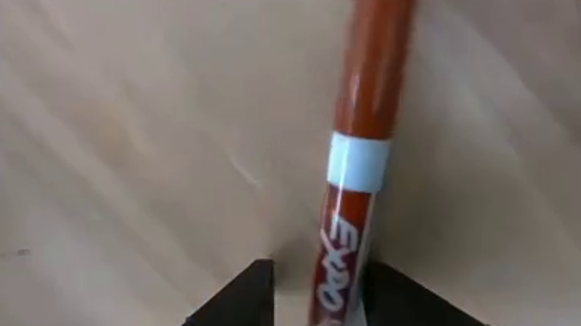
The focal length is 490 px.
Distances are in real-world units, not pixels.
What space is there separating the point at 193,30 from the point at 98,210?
4.6cm

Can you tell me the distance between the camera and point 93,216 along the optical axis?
0.361 feet

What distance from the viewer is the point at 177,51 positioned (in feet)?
0.326

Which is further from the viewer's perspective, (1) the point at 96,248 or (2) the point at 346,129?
(1) the point at 96,248

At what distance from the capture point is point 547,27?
90 millimetres

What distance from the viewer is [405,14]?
0.288ft

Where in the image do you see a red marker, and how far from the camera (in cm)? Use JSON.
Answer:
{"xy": [360, 154], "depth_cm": 9.1}

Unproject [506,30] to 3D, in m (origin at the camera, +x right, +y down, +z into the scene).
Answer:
(0.040, -0.024, 0.091)

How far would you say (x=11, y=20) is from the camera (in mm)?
102

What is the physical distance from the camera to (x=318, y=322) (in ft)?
0.324

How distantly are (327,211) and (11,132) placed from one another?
7.2 cm

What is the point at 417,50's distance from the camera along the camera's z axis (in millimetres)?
94

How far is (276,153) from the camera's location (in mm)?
102

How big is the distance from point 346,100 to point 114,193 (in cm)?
5.6

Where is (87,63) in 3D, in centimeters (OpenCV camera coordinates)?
(-4.2, -2.1, 10.2)
